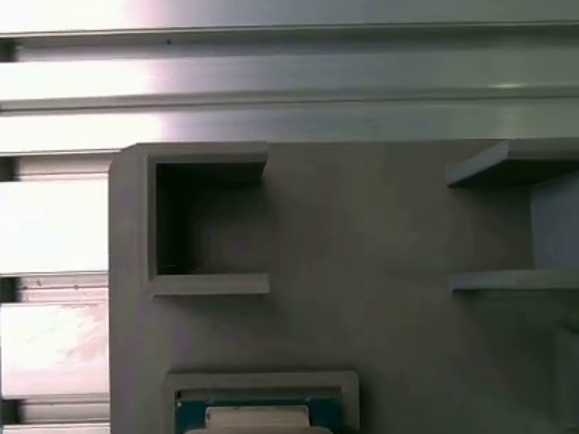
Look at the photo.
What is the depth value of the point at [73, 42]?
0.189m

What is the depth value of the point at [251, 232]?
0.182m

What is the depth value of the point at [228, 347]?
0.176m

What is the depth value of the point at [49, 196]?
0.181m

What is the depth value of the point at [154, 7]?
0.192m

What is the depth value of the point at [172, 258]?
0.169m

